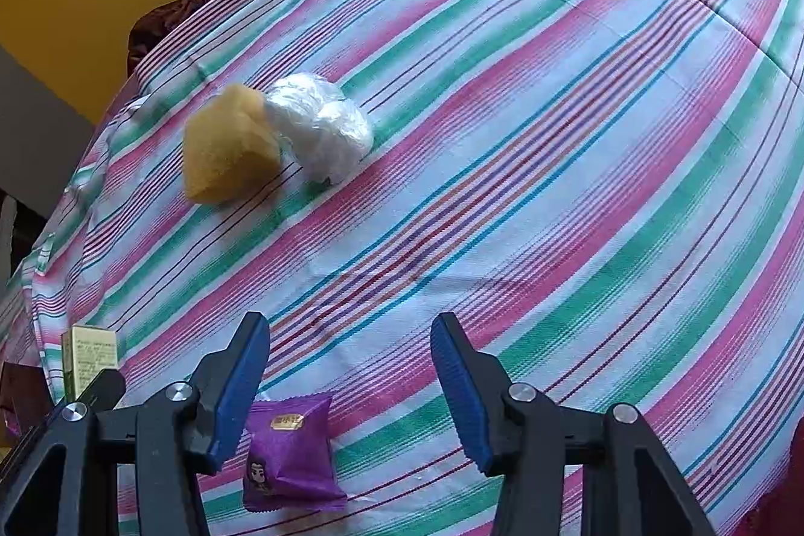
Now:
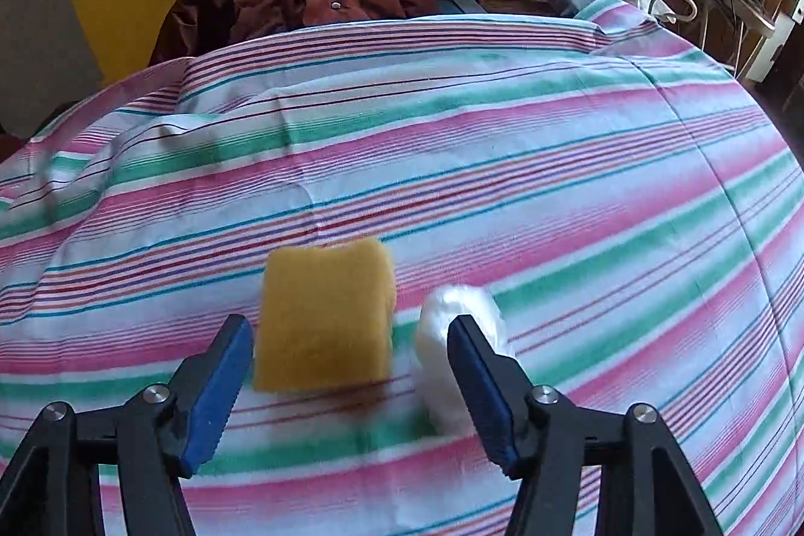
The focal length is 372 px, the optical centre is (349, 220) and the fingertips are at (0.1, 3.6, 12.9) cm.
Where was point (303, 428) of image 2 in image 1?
[239, 229]
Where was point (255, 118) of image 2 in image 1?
[180, 74]
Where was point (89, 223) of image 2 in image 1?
[104, 190]
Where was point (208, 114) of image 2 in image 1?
[154, 89]
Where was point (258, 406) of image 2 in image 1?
[211, 230]
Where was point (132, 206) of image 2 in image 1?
[127, 165]
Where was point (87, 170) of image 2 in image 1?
[97, 165]
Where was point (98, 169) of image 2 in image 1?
[102, 160]
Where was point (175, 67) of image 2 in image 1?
[132, 81]
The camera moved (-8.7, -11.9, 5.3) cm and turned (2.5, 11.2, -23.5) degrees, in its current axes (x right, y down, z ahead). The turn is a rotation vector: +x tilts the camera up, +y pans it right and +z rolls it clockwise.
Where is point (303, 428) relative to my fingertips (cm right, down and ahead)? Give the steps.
Match in image 1: (239, 229)
Lens distortion: too large to triangulate
Depth by eye ≈ 15.4 cm
Right of the camera ≈ -2.1 cm
Down from the camera ≈ 9.8 cm
Offset = (right, down, depth) - fingertips = (-2.1, 9.8, 15.4) - (0.1, 3.6, 12.9) = (-2.2, 6.2, 2.5) cm
Is that point where the fingertips would close? no
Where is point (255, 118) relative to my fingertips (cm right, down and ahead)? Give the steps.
Match in image 1: (180, 74)
Lens distortion: too large to triangulate
Depth by eye ≈ 22.2 cm
Right of the camera ≈ -5.9 cm
Down from the camera ≈ -6.4 cm
Offset = (right, down, depth) - fingertips = (-5.9, -6.4, 22.2) - (0.1, 3.6, 12.9) = (-6.0, -10.0, 9.3) cm
Is that point where the fingertips would close? no
